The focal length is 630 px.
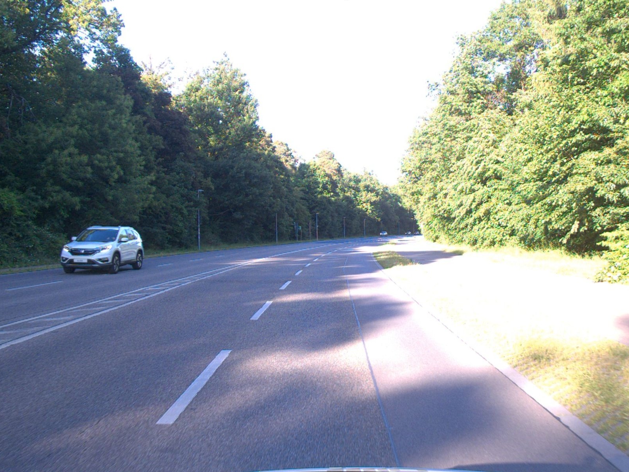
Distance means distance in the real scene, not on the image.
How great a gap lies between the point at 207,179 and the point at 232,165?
5.70 meters

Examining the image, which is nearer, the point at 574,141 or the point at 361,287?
the point at 361,287

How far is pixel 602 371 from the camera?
667 centimetres

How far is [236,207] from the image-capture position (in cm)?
7665

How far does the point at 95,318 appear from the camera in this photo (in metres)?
11.2

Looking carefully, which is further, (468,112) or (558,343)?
(468,112)

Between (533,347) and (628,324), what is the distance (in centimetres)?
267

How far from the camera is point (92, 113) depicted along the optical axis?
1521 inches

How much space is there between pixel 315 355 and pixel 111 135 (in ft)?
112

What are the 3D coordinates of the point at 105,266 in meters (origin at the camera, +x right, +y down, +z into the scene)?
(-7.73, 1.07, 23.86)

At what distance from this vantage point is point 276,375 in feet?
22.1

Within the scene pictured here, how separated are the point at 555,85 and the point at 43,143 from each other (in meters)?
26.2

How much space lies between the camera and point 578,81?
21.4m

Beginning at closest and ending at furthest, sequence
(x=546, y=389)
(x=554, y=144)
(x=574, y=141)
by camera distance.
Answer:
(x=546, y=389), (x=574, y=141), (x=554, y=144)

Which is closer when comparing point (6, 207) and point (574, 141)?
point (574, 141)

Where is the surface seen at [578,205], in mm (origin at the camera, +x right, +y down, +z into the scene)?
(9053, -985, 21409)

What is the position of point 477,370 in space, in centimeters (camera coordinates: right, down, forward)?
(184, 145, 712)

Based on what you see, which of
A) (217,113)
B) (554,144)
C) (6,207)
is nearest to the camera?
(554,144)

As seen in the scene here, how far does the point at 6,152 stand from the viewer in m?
34.0

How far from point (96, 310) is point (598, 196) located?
16112 mm

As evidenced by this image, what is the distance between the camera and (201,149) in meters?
72.2

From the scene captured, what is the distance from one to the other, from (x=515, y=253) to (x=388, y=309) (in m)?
22.0

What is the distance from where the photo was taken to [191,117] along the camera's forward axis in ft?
228
